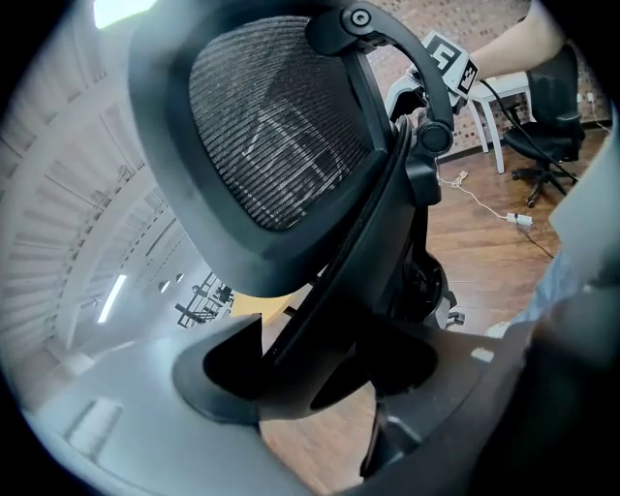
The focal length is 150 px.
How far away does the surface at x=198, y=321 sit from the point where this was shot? 397 cm.
